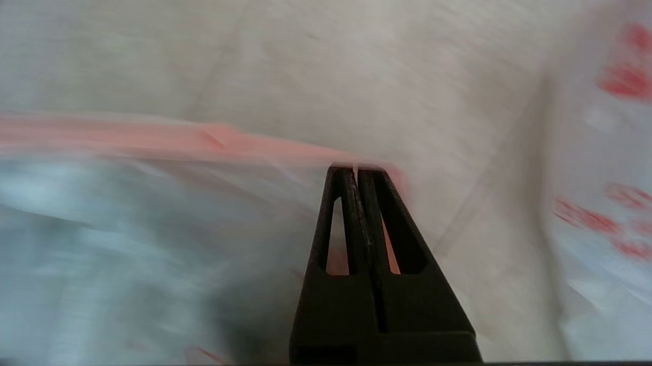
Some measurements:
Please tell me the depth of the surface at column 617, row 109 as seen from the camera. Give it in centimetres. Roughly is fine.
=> 19 centimetres
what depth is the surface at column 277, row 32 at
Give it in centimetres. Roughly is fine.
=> 36 centimetres
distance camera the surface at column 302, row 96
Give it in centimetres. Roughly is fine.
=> 36 centimetres
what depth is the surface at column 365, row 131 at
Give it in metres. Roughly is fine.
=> 0.35 metres
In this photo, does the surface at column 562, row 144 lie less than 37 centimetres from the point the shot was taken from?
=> yes
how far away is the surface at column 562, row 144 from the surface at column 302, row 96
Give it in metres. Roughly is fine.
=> 0.23 metres
